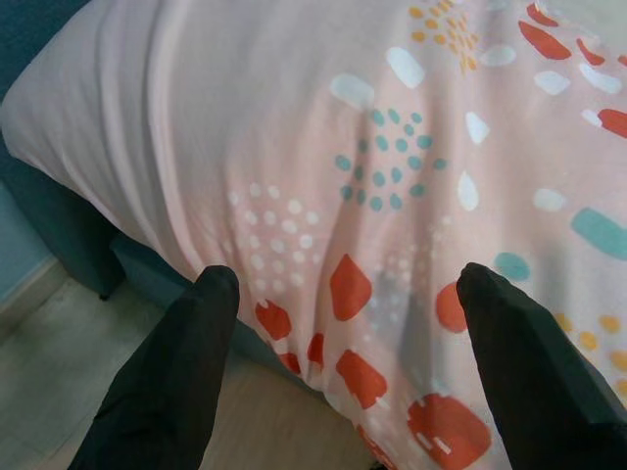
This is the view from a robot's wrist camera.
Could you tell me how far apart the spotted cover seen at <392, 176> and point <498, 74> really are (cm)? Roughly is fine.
9
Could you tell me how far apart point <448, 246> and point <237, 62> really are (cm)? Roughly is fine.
14
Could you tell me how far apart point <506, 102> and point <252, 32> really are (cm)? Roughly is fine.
14
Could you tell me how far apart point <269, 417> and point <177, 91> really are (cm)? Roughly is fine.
54
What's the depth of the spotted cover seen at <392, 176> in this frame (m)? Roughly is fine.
0.19
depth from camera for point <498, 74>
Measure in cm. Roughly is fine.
22
